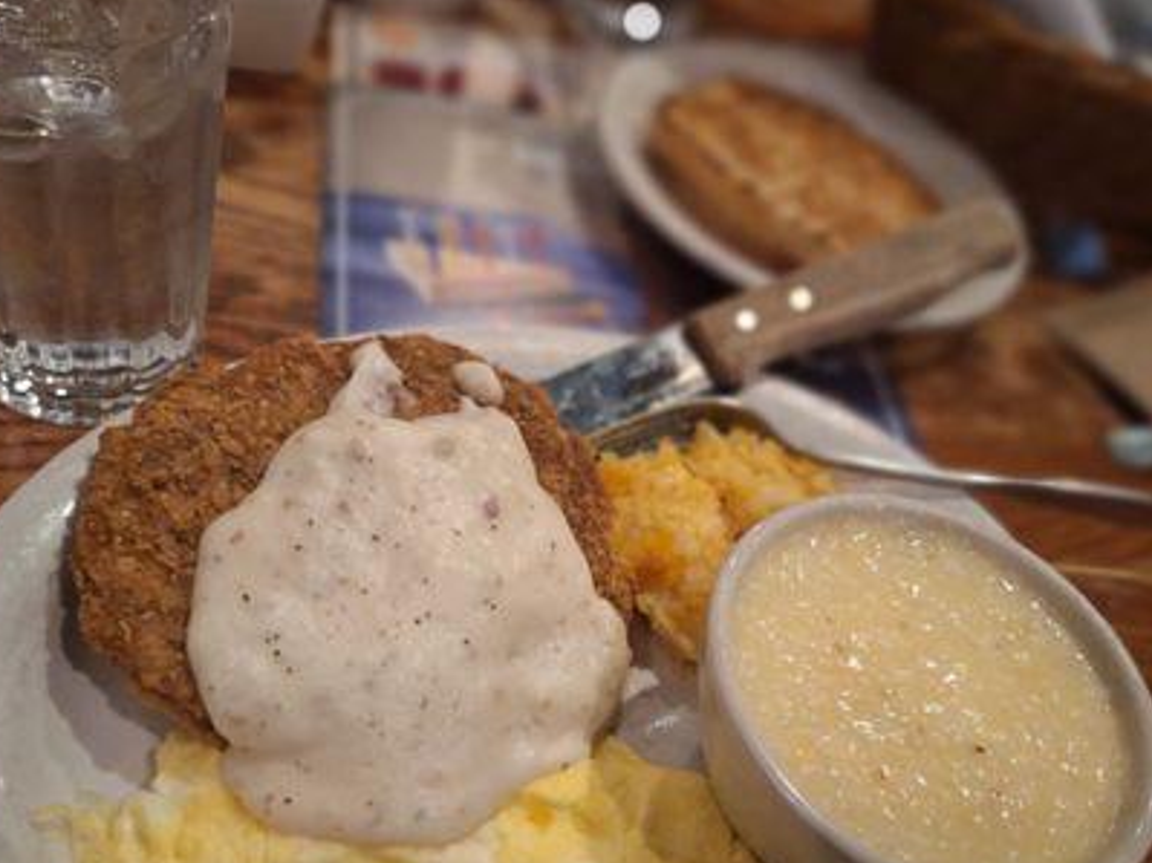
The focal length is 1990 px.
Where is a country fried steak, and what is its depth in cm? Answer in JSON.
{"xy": [229, 463], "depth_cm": 44.8}
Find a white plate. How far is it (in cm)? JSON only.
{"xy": [827, 93], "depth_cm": 75.0}
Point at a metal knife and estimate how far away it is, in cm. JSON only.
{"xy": [786, 316], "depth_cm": 56.4}
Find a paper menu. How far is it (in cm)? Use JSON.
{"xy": [489, 200], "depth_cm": 66.4}
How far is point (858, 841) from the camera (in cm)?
40.2
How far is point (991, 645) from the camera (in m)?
0.443
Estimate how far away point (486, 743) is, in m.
0.428
